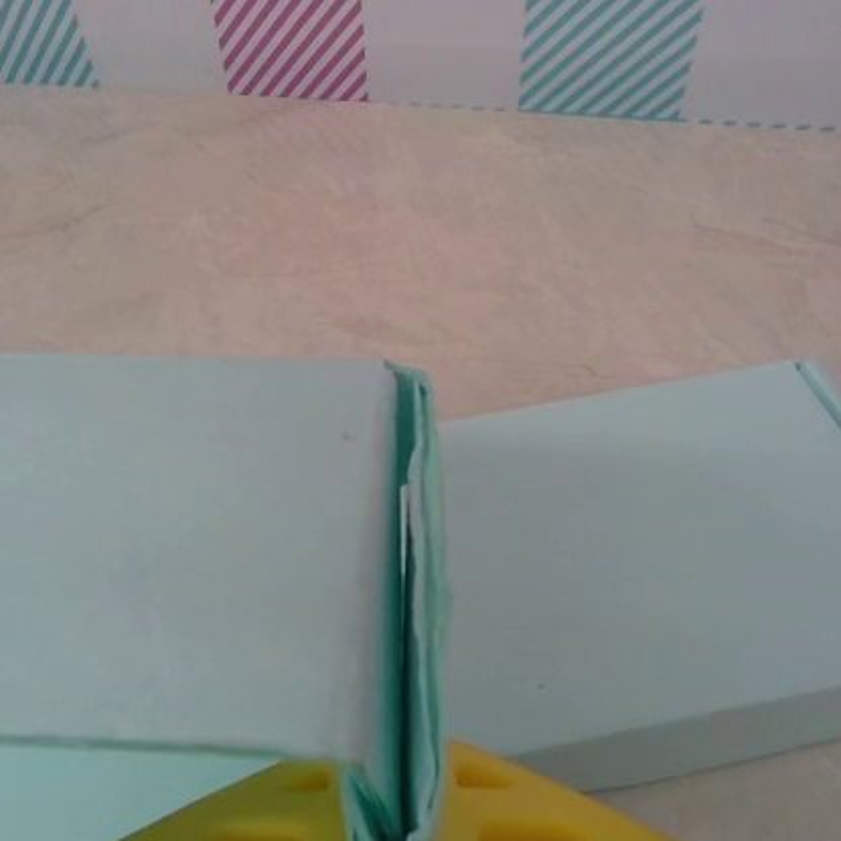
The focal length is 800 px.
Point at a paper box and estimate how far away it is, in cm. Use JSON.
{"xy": [702, 570], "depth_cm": 20.3}
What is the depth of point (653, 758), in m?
0.198
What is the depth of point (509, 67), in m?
0.432
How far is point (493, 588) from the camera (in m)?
0.205
